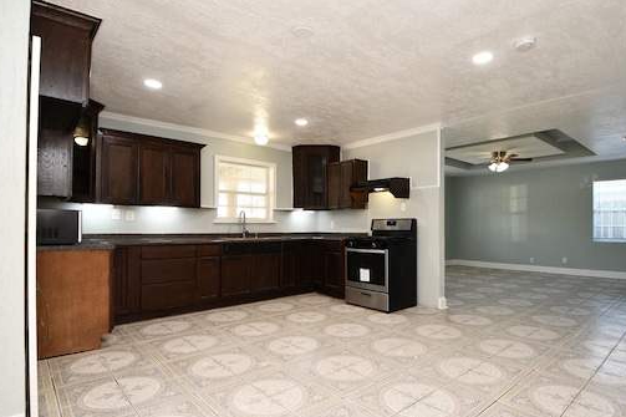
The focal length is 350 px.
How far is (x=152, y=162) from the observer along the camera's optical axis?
4655 millimetres

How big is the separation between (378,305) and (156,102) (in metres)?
3.54

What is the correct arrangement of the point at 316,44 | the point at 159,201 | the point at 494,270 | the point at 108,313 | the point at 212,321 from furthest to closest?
1. the point at 494,270
2. the point at 159,201
3. the point at 212,321
4. the point at 108,313
5. the point at 316,44

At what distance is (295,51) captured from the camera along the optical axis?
2792 millimetres

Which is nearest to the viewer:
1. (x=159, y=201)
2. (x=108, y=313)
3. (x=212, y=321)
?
(x=108, y=313)

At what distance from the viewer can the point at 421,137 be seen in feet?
15.9

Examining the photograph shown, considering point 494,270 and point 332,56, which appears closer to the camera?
point 332,56

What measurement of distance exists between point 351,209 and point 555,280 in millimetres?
4492

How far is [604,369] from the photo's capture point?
7.97 ft

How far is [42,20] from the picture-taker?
2354 millimetres

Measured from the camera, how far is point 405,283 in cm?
449

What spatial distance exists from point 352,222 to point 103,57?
3937 millimetres

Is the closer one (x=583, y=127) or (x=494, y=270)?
(x=583, y=127)

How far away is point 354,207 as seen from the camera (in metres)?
5.48

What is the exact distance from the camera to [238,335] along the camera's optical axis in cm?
344

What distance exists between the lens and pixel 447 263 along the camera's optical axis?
9.57m

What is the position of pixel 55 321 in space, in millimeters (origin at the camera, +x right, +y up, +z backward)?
(-2077, -927, -2961)

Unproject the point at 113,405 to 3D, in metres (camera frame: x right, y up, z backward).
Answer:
(-1.18, -1.18, -2.13)

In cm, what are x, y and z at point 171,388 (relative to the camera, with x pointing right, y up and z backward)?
(-93, -120, -233)

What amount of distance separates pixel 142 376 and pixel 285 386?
41.7 inches

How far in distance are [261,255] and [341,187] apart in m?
1.67

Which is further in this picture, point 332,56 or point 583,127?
point 583,127

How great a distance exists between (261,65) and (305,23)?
771 mm
